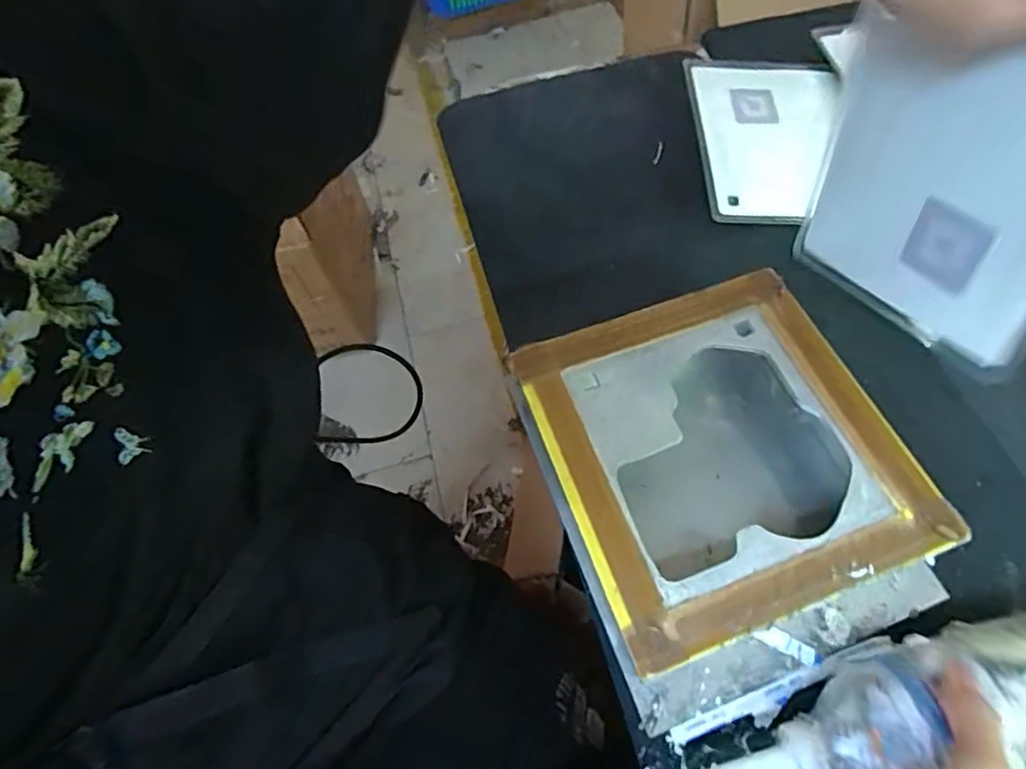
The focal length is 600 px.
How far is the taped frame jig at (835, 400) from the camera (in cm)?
39.3
